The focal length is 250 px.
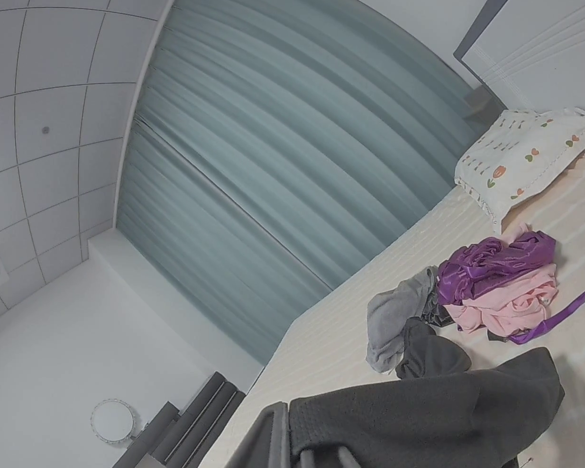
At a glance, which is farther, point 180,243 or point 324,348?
point 180,243

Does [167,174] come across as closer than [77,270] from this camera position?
Yes

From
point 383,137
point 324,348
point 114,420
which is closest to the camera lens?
point 324,348

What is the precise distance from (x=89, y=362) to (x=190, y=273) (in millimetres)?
1625

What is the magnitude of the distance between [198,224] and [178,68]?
1425mm

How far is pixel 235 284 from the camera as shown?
246.8cm

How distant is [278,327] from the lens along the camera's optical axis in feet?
8.078

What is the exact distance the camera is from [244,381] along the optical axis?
8.503 ft

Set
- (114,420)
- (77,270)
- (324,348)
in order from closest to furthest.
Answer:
(324,348), (114,420), (77,270)

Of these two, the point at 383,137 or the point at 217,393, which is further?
the point at 217,393

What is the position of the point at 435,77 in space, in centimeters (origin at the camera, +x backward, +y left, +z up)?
(-123.5, -83.0, 95.0)

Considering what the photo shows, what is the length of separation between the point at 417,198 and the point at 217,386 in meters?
2.735

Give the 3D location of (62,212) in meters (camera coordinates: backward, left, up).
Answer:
(-2.021, 2.418, 0.338)

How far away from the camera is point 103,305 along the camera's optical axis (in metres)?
2.554

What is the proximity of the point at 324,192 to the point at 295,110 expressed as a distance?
1.971 ft

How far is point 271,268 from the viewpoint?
219.4 cm

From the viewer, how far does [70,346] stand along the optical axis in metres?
2.012

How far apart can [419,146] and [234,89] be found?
1338 millimetres

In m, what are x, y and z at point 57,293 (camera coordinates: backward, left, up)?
(-2.286, 2.996, -0.614)

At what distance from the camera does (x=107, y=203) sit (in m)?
2.627

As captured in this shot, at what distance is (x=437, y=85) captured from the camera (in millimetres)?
1248

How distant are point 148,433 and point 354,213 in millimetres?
2772

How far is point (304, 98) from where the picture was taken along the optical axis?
1.568 m
